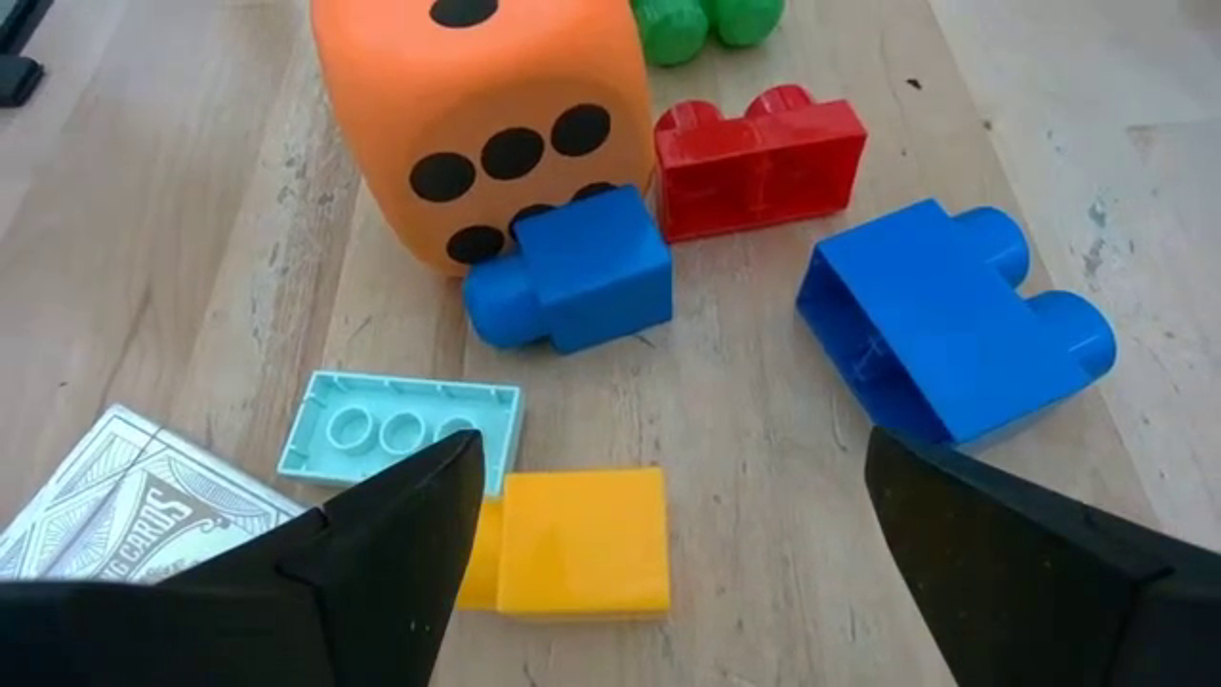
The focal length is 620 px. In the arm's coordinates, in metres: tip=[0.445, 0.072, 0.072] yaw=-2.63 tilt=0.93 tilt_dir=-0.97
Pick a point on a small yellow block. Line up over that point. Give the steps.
Small yellow block: pixel (582, 535)
Where the gripper would land: (681, 545)
Error right in the image ≈ -0.021 m
Error up in the image ≈ -0.005 m
Image right, in the arm's axes = (cos(yaw), sin(yaw)) = (cos(-2.63), sin(-2.63)) = (-0.872, -0.490)
Image up, in the arm's axes = (-sin(yaw), cos(yaw)) = (0.490, -0.872)
Move = error right * image right + error up * image up = -0.021 * (-0.872, -0.490) + (-0.005) * (0.490, -0.872) = (0.016, 0.015) m
Target = tip + move = (0.445, 0.072) + (0.016, 0.015) = (0.461, 0.087) m
Length of the move = sqrt(0.016^2 + 0.015^2) = 0.022 m
Lined up to begin with (within 0.02 m)? 0.022 >= 0.02, so no
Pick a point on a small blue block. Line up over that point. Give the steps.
Small blue block: pixel (579, 289)
Where the gripper would land: (681, 545)
Error right in the image ≈ -0.024 m
Error up in the image ≈ 0.061 m
Image right, in the arm's axes = (cos(yaw), sin(yaw)) = (cos(-2.63), sin(-2.63)) = (-0.872, -0.490)
Image up, in the arm's axes = (-sin(yaw), cos(yaw)) = (0.490, -0.872)
Move = error right * image right + error up * image up = -0.024 * (-0.872, -0.490) + 0.061 * (0.490, -0.872) = (0.051, -0.041) m
Target = tip + move = (0.445, 0.072) + (0.051, -0.041) = (0.496, 0.031) m
Length of the move = sqrt(0.051^2 + (-0.041)^2) = 0.065 m
Lined up to begin with (within 0.02 m)? 0.065 >= 0.02, so no
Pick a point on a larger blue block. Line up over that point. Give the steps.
Larger blue block: pixel (960, 355)
Where the gripper would land: (681, 545)
Error right in the image ≈ 0.071 m
Error up in the image ≈ 0.036 m
Image right, in the arm's axes = (cos(yaw), sin(yaw)) = (cos(-2.63), sin(-2.63)) = (-0.872, -0.490)
Image up, in the arm's axes = (-sin(yaw), cos(yaw)) = (0.490, -0.872)
Move = error right * image right + error up * image up = 0.071 * (-0.872, -0.490) + 0.036 * (0.490, -0.872) = (-0.044, -0.066) m
Target = tip + move = (0.445, 0.072) + (-0.044, -0.066) = (0.401, 0.006) m
Length of the move = sqrt((-0.044)^2 + (-0.066)^2) = 0.079 m
Lined up to begin with (within 0.02 m)? 0.079 >= 0.02, so no
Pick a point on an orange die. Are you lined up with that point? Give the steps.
Orange die: pixel (489, 88)
Where the gripper would land: (681, 545)
Error right in the image ≈ -0.038 m
Error up in the image ≈ 0.085 m
Image right, in the arm's axes = (cos(yaw), sin(yaw)) = (cos(-2.63), sin(-2.63)) = (-0.872, -0.490)
Image up, in the arm's axes = (-sin(yaw), cos(yaw)) = (0.490, -0.872)
Move = error right * image right + error up * image up = -0.038 * (-0.872, -0.490) + 0.085 * (0.490, -0.872) = (0.075, -0.056) m
Target = tip + move = (0.445, 0.072) + (0.075, -0.056) = (0.520, 0.016) m
Length of the move = sqrt(0.075^2 + (-0.056)^2) = 0.094 m
Lined up (within 0.02 m)? 0.094 >= 0.02, so no
